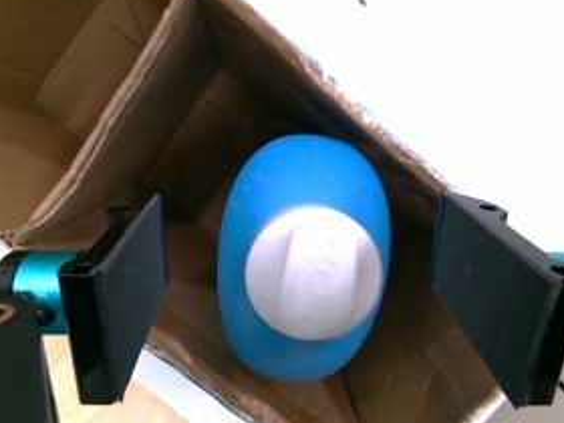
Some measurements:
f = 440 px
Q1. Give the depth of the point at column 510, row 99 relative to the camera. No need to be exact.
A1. 29 centimeters

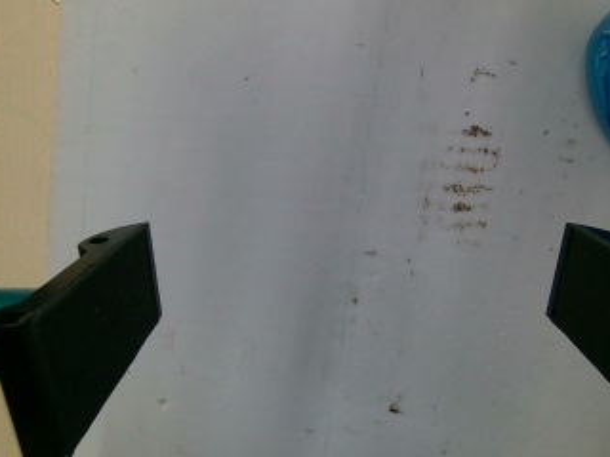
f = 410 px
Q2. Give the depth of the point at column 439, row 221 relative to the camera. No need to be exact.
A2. 25 centimeters

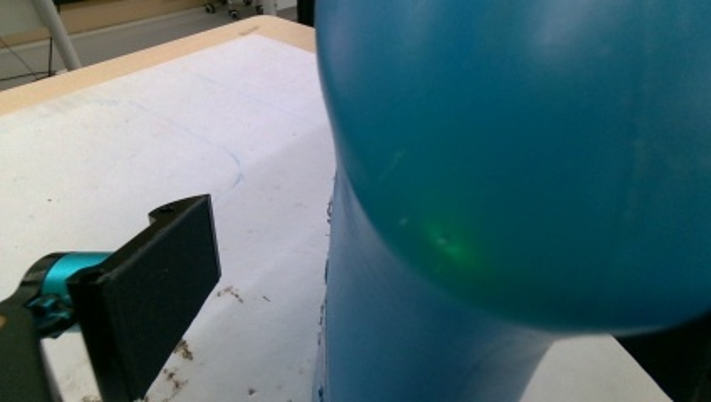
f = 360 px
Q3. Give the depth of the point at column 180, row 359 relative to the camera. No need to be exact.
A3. 16 centimeters

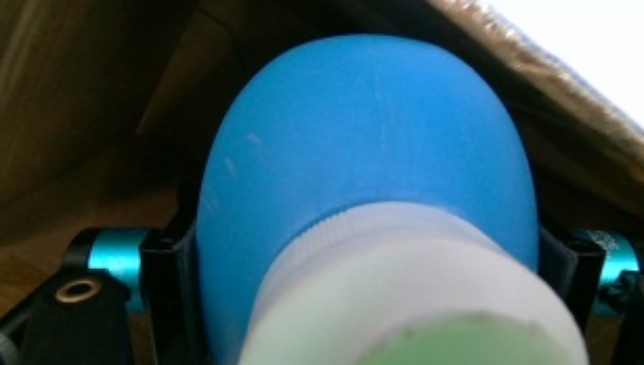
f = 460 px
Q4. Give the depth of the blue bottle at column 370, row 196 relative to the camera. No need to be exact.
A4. 7 centimeters

